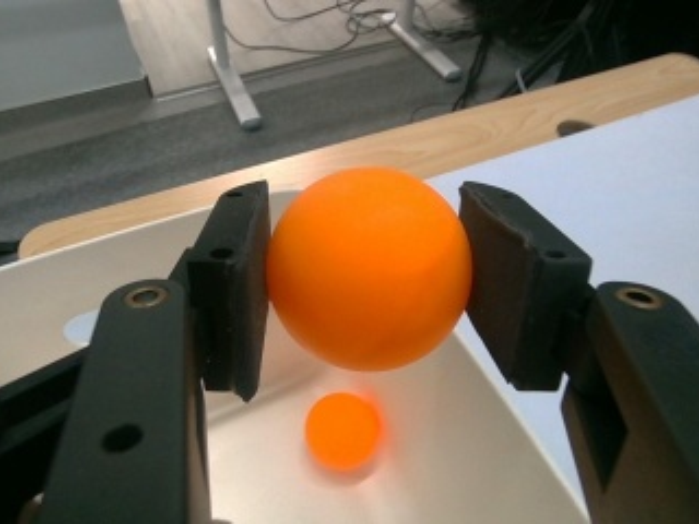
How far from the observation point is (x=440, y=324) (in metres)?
0.10

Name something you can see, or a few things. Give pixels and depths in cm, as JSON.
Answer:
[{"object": "orange ball", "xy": [370, 265], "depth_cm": 9.3}]

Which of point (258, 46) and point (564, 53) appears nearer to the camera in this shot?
point (564, 53)

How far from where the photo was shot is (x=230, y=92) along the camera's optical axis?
5.425ft

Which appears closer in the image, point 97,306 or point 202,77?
point 97,306

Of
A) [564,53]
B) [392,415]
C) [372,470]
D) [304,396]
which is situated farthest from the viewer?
[564,53]

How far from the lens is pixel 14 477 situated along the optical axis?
6.2 centimetres

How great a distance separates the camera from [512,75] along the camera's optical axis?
6.235 feet

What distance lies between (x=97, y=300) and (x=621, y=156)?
1.544 ft

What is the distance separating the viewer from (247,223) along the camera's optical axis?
9.3 centimetres

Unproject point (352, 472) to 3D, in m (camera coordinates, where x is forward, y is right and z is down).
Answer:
(0.264, 0.001, 0.118)

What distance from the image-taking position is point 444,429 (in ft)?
0.62

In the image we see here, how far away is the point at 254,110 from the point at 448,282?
63.88 inches

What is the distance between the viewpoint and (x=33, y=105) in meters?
1.59

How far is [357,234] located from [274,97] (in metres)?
1.76

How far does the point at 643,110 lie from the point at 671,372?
1.992ft

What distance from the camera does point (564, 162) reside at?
1.484ft

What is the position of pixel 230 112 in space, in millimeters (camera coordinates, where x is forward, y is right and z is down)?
(1657, -422, -527)
